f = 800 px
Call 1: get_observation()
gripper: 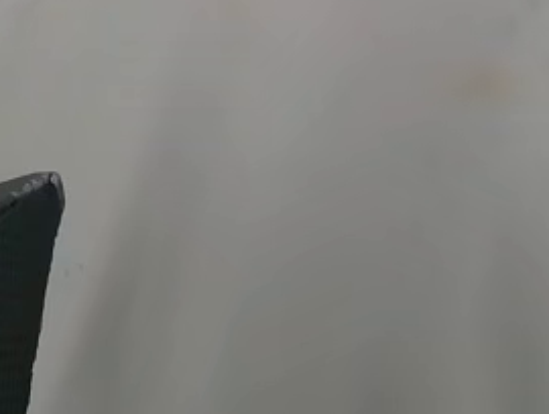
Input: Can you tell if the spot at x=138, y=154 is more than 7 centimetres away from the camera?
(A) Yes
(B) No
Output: A
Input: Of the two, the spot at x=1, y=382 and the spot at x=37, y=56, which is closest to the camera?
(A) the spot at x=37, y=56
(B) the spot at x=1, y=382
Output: B
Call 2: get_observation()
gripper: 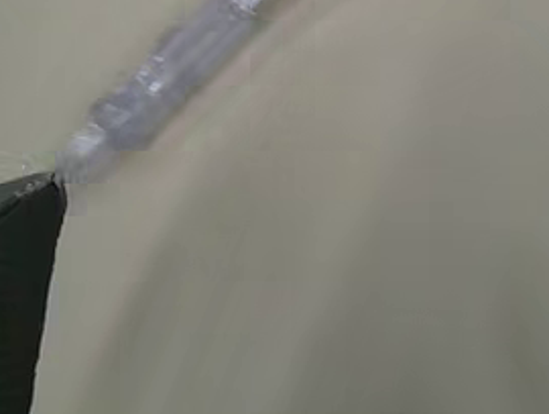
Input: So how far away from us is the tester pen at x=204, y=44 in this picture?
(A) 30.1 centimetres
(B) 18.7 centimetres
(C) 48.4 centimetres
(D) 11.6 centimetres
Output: B
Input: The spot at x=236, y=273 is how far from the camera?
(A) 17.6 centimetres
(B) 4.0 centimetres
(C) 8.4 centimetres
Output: A
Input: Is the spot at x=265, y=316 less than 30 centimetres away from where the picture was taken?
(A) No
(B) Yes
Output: B
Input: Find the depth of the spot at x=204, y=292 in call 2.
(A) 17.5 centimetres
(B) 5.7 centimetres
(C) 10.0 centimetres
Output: A
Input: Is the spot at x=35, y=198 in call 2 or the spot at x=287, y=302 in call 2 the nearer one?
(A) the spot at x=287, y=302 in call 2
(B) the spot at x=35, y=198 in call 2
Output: B
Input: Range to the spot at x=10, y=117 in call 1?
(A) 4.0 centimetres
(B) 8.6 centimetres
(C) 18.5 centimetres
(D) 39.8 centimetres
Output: C
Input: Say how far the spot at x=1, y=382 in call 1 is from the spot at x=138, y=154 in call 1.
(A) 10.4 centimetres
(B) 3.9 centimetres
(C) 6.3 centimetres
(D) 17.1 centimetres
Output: A
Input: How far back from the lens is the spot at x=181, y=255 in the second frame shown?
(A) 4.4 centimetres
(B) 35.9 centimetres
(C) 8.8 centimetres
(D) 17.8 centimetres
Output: D
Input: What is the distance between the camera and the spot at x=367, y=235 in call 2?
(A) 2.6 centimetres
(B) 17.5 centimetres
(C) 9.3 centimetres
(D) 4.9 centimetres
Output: B
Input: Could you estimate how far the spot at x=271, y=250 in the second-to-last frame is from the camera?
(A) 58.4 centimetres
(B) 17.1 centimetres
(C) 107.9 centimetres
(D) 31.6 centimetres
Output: B
